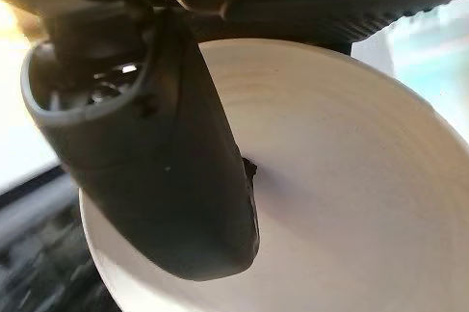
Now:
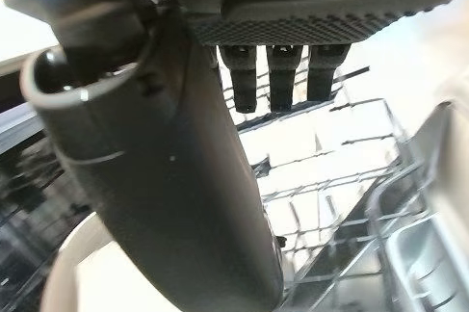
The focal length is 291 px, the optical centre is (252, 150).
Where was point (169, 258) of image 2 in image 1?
on the gripper
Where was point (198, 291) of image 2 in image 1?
on the gripper
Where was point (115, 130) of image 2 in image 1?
on the gripper
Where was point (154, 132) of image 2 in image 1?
on the gripper
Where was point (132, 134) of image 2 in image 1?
on the gripper
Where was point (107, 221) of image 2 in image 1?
on the gripper
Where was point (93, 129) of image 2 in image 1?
on the gripper
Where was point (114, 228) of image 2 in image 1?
on the gripper
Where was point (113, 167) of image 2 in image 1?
on the gripper
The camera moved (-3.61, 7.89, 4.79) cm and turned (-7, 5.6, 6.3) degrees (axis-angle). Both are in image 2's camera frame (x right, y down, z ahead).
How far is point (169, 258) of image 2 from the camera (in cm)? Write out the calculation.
Same point in image 1: it moves with the camera, so can't triangulate
Estimated depth ≈ 7.1 cm
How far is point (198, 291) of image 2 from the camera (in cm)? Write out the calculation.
Same point in image 1: it moves with the camera, so can't triangulate
Estimated depth ≈ 8.2 cm
